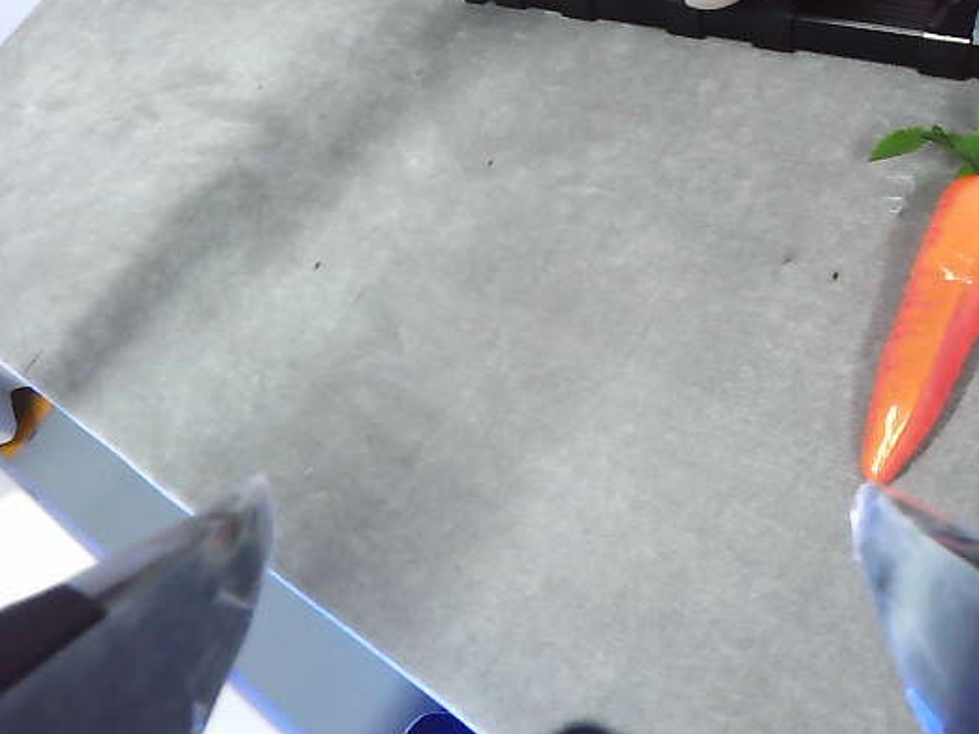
Operator: distance from fingertips to the carrot located at (942, 320)?
Robot: 10.2 inches
